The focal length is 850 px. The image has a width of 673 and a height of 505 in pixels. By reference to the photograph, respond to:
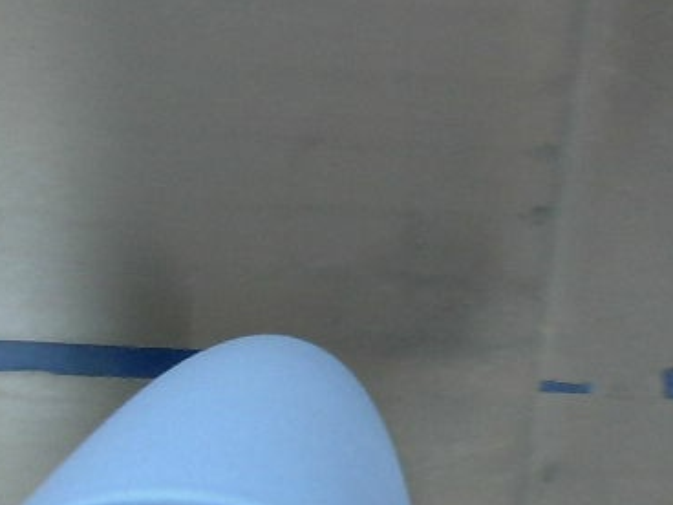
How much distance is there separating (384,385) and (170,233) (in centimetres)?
8.2

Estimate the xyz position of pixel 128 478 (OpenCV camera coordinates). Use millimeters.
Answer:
(-30, 33, 121)

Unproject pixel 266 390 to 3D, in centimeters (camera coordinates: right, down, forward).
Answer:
(-1.4, 2.7, 16.2)

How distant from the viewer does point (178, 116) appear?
10.04 inches

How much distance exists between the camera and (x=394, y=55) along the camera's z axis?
254mm

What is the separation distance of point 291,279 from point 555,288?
0.08m

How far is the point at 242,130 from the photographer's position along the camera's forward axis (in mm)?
256

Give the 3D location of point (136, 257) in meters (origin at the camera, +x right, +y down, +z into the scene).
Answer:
(-0.061, 0.002, 0.260)

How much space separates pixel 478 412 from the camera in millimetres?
269

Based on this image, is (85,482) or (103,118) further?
(103,118)

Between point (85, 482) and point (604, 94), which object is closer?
point (85, 482)

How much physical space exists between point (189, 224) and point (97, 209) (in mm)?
27

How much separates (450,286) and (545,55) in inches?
2.94

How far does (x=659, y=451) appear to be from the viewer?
0.27 m

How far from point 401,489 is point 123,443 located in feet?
0.22

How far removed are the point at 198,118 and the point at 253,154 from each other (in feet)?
0.06

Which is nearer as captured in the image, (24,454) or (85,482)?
(85,482)

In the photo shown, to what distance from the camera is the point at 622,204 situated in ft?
0.86

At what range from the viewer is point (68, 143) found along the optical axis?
0.837ft

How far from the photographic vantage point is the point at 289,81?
0.834 feet

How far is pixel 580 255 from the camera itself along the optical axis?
0.863 ft
